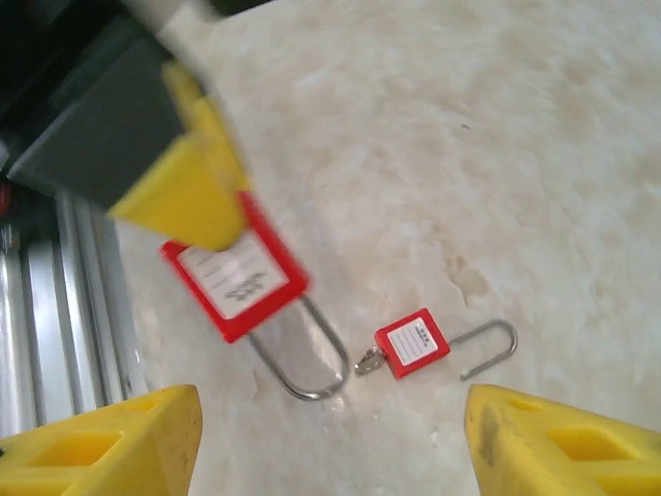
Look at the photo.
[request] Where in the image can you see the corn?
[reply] not found
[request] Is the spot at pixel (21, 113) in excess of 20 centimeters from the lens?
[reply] no
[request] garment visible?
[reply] no
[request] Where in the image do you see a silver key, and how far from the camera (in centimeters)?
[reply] (369, 361), 32.0 centimeters
